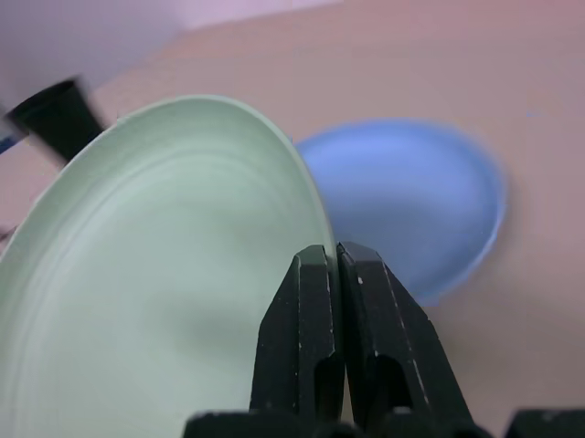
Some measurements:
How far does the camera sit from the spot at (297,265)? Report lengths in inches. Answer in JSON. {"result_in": 3}
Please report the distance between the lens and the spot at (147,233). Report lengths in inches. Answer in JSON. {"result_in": 7}
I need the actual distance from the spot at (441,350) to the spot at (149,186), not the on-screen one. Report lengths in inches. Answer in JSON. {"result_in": 6}
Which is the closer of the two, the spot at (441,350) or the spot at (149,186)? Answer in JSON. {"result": "spot at (441,350)"}
